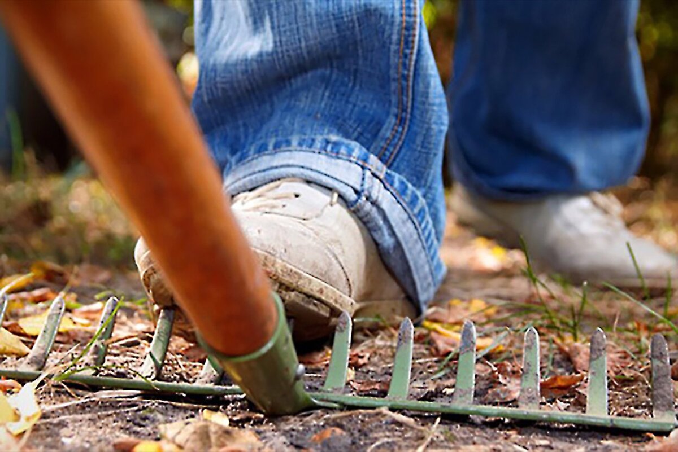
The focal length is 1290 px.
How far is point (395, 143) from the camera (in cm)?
87.8
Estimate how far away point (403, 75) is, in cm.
87.1
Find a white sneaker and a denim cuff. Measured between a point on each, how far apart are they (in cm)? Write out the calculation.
White sneaker: pixel (307, 258), depth ≈ 78.3 cm
Denim cuff: pixel (360, 196), depth ≈ 84.5 cm
Gap across the image ≈ 5.1 cm
Depth gap = 84.5 - 78.3 = 6.2 cm
Total distance = √(gap across the image² + depth gap²) = √(5.1² + 6.2²) = 8.0 cm
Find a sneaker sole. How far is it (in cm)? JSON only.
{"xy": [305, 298], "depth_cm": 77.7}
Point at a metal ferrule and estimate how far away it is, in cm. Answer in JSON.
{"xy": [270, 371], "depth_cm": 63.3}
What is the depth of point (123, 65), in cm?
52.1
